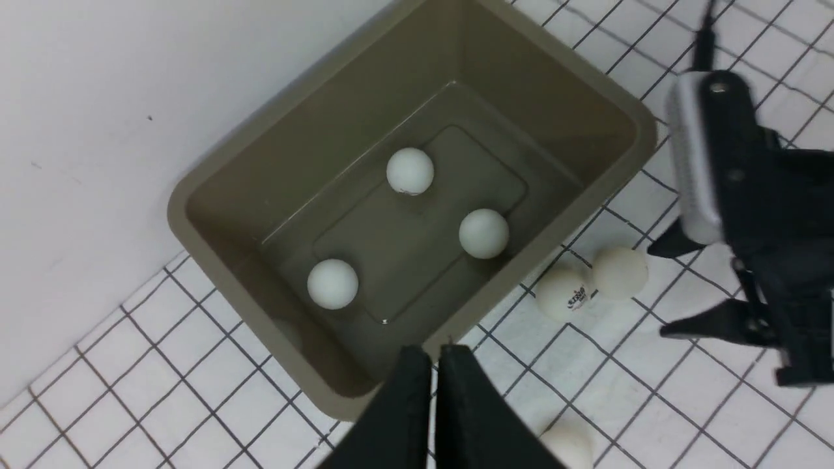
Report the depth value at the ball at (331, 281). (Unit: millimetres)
Depth: 451 millimetres.
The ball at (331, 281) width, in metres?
Around 0.039 metres, I'd say.
